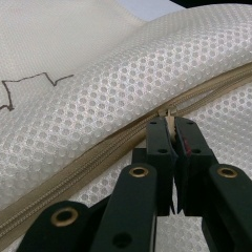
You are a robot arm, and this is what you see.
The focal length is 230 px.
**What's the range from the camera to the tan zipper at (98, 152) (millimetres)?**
102 millimetres

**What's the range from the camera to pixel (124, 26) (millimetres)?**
292 millimetres

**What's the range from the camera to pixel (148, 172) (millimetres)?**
69 millimetres

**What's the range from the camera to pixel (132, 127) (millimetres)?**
107 millimetres

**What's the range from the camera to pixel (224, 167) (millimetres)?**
69 millimetres

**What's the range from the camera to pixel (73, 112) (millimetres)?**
101 millimetres

